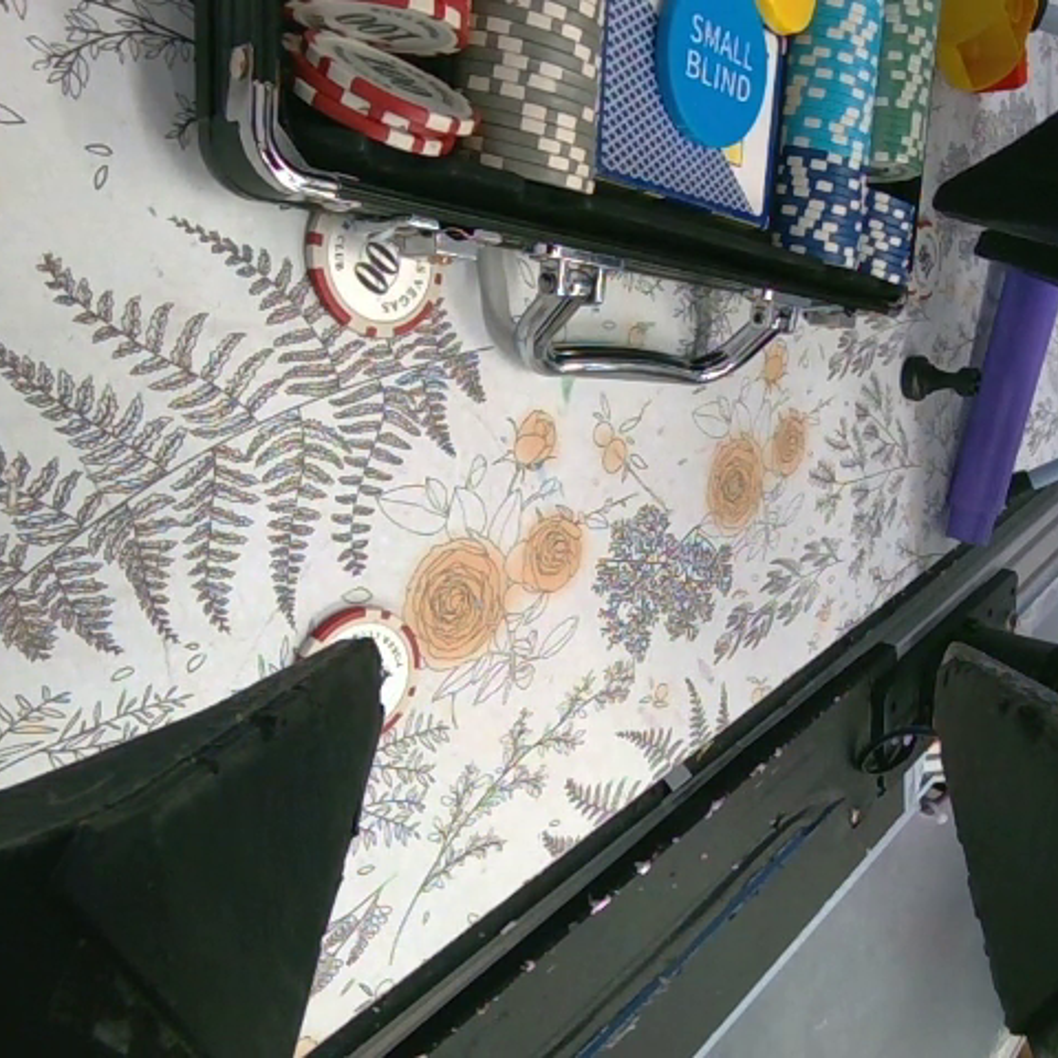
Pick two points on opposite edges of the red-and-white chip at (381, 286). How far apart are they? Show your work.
Physical span: about 3.7 cm
Edges: (306, 236), (425, 316)
Apparent span = sqrt((425 - 306)^2 + (316 - 236)^2) = 143 px
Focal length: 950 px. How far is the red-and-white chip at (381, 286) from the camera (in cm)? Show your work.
Depth = focal length * physical span / apparent span = 950 * 3.7 / 143 = 24.6 cm
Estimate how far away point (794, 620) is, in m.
0.455
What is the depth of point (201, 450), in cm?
22.3
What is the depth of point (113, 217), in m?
0.201
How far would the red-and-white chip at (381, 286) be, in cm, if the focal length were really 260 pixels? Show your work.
Depth = focal length * physical span / apparent span = 260 * 3.7 / 143 = 6.7 cm
